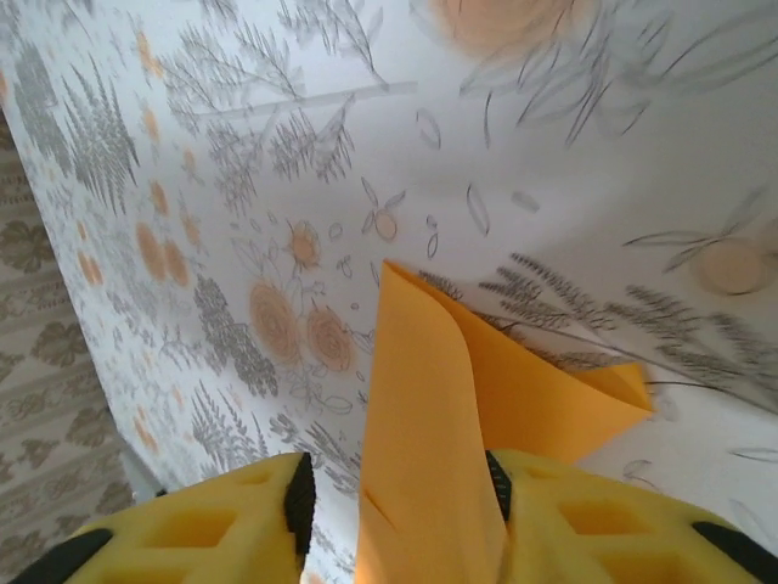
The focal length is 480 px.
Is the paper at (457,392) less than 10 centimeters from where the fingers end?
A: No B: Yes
B
